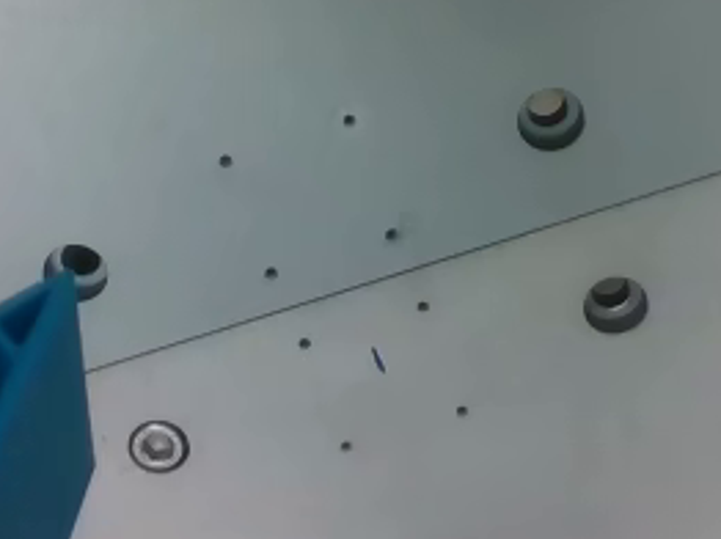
Q1. Give an estimate of the distance between the surface at (28, 166) and the surface at (645, 229). Use cm.
A1. 17.4 centimetres

Q2. depth of the surface at (67, 144)
Use cm.
A2. 45.9 centimetres

Q3. Would you say the surface at (458, 460) lies more than 110 centimetres from where the camera is? Reply YES or NO.
A3. NO

Q4. Q: distance between the surface at (339, 323) and the bolt located at (549, 116) (cm)?
A4. 8.6 centimetres

Q5. What depth would a depth sensor at the camera report for the bolt located at (549, 116) (cm)?
A5. 45.5 centimetres

Q6. What's the z-distance of the surface at (28, 166) from the camera (cm)?
A6. 46.2 centimetres

Q7. Need depth of the surface at (645, 229) from the camera. Use cm.
A7. 47.0 centimetres

